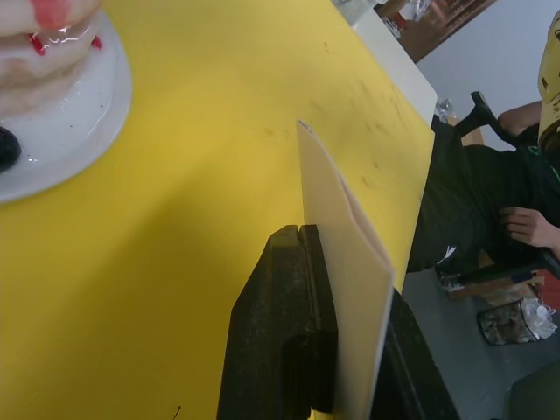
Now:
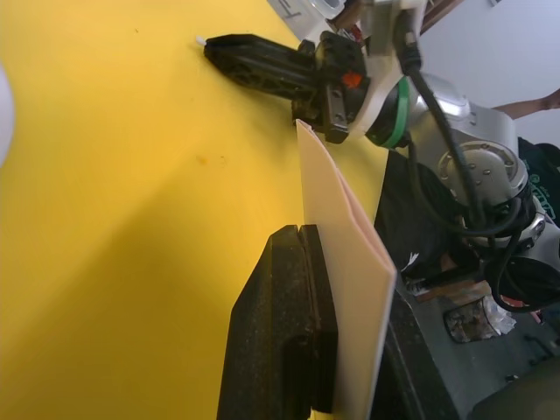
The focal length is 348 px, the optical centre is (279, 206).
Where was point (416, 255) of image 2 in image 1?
[454, 248]
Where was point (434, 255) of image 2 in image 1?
[472, 251]
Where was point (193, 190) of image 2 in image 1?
[262, 158]
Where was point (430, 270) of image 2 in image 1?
[467, 266]
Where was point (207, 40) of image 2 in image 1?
moved
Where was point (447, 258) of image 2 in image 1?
[485, 254]
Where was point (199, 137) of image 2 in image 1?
[265, 112]
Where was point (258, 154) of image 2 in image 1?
hidden
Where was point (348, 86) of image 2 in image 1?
moved
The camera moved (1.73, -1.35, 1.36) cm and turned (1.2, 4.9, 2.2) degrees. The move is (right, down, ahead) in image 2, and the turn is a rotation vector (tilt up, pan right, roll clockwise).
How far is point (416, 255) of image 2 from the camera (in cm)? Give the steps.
Match in image 1: (454, 248)
Lens distortion: small
Without the rotation = (454, 248) rotated by (-1.2, -4.9, -2.2) degrees = (420, 248)
Shift in y = 248 - 255 = -7 px, too small to triangulate
Estimated depth ≈ 90.4 cm
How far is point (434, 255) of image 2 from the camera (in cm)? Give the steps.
Match in image 1: (472, 251)
Lens distortion: small
Without the rotation = (472, 251) rotated by (-1.2, -4.9, -2.2) degrees = (437, 250)
Shift in y = 250 - 255 = -5 px, too small to triangulate
Estimated depth ≈ 94.7 cm
